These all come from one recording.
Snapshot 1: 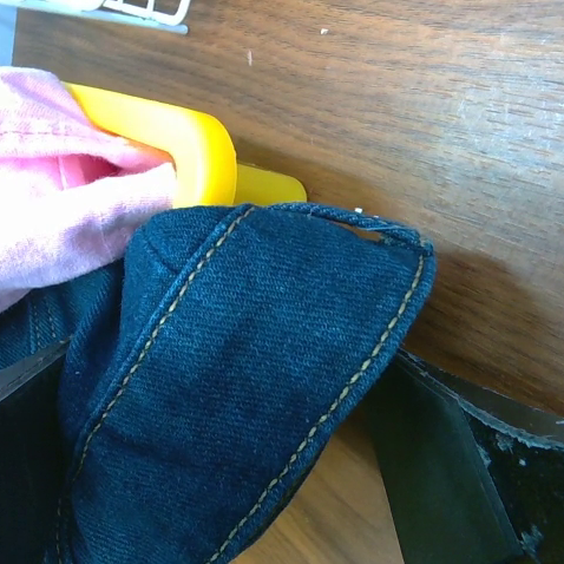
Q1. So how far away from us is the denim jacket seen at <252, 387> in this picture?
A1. Looking through the camera, the denim jacket seen at <252, 387> is about 9.3 centimeters away.

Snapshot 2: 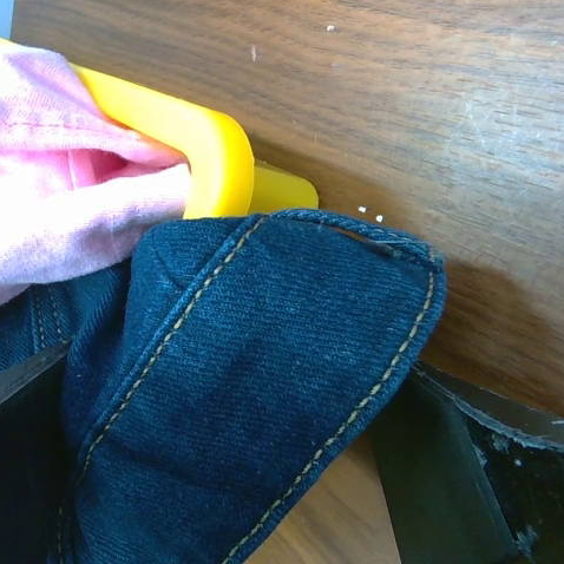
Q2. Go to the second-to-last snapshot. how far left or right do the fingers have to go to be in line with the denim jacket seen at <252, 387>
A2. The left-right offset of the denim jacket seen at <252, 387> with respect to the end effector is 0.7 centimeters to the right.

